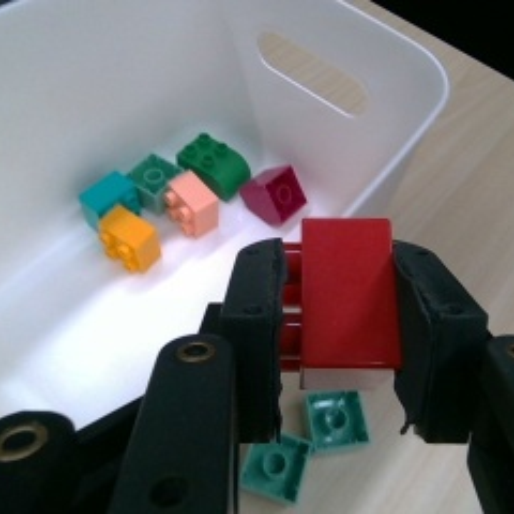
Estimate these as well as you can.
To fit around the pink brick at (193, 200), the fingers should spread 4 cm.
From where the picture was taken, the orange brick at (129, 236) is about 28 cm away.
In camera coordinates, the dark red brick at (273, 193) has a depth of 32 cm.
